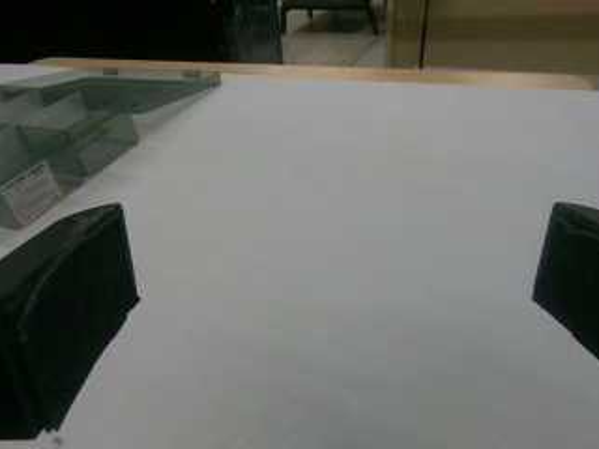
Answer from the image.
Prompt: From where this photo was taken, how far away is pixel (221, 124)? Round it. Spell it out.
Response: thirty-six centimetres

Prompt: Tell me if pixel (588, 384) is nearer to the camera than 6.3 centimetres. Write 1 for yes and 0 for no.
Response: 0

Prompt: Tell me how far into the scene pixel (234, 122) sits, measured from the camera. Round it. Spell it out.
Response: thirty-six centimetres

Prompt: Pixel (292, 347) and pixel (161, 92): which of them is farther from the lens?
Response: pixel (161, 92)

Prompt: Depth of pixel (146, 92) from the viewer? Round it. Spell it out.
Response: forty-four centimetres

